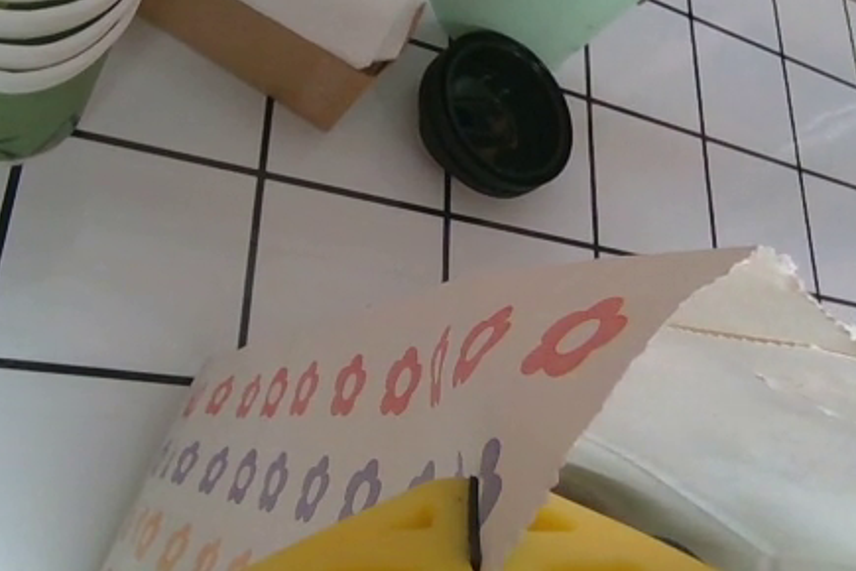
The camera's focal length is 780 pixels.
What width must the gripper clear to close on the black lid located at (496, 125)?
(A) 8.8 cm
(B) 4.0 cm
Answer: (A)
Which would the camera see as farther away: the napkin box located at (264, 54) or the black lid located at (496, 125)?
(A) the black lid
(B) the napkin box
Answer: (A)
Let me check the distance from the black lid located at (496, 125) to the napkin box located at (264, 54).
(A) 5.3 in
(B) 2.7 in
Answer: (A)
